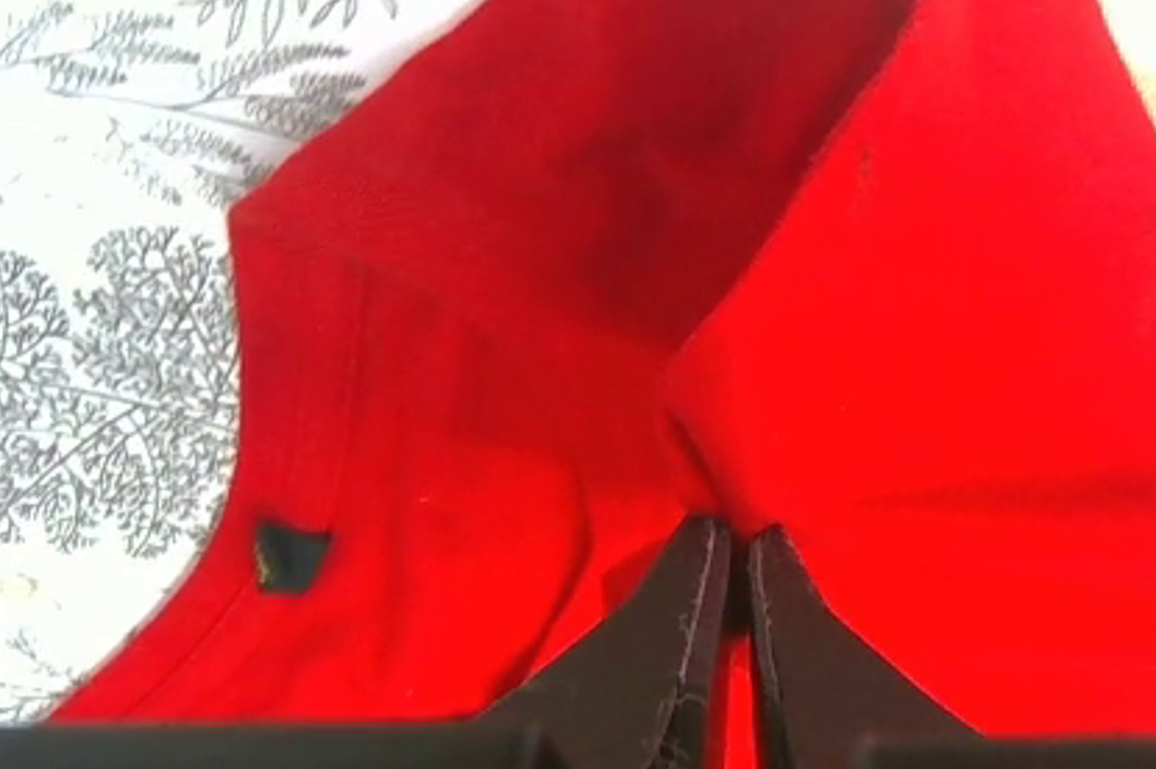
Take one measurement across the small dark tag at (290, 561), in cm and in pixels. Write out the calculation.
True size ≈ 1.4 cm
Opposite edges: (255, 554), (320, 567)
Size in pixels = √((320 - 255)² + (567 - 554)²) = 66 px
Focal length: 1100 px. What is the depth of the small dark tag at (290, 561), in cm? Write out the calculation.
Distance = focal length × true size / size in pixels = 1100 × 1.4 / 66 = 23.3 cm
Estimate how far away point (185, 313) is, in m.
0.21
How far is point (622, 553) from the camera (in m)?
0.24
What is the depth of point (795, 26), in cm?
19.8
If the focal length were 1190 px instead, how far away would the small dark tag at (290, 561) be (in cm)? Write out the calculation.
Distance = focal length × true size / size in pixels = 1190 × 1.4 / 66 = 25.2 cm
